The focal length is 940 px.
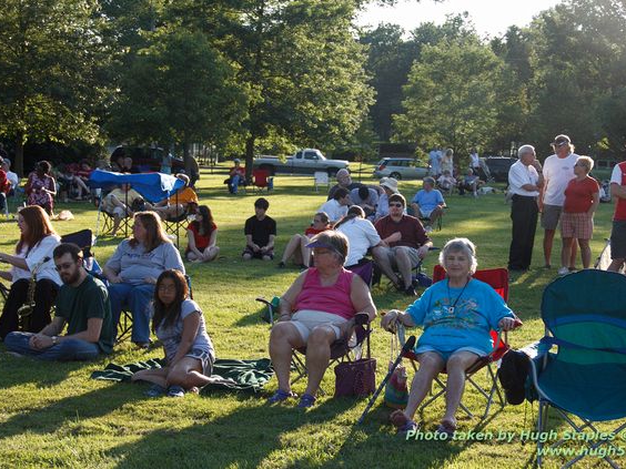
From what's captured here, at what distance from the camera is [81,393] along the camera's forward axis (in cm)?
615

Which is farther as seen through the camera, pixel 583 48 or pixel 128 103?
pixel 583 48

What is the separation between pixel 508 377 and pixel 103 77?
1097 inches

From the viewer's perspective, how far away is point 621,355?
5.10m

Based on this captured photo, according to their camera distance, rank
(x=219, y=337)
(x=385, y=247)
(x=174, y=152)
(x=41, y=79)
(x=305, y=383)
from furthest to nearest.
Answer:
(x=174, y=152) > (x=41, y=79) > (x=385, y=247) > (x=219, y=337) > (x=305, y=383)

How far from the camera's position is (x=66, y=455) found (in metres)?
4.79

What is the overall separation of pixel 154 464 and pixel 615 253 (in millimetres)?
6404

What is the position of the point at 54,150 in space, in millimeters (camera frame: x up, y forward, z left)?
(3294, 36884, 10076)

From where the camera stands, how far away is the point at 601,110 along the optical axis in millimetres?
44669

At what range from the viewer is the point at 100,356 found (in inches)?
285

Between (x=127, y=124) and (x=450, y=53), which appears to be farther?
(x=450, y=53)

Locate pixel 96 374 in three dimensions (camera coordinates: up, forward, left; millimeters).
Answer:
(-977, 6594, 1516)

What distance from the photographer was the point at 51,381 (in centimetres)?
643

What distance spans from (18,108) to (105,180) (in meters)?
15.1

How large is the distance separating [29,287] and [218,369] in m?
1.97

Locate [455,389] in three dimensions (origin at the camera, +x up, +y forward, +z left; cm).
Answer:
(-86, 521, -79)

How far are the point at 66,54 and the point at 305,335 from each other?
25.4 meters

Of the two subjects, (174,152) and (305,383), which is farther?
(174,152)

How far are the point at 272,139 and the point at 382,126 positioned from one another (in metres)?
43.1

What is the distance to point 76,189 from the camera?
25.1 meters

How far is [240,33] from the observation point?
33662 millimetres

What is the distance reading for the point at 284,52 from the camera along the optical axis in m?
34.1

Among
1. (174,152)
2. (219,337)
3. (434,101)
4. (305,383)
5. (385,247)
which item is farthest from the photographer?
(434,101)
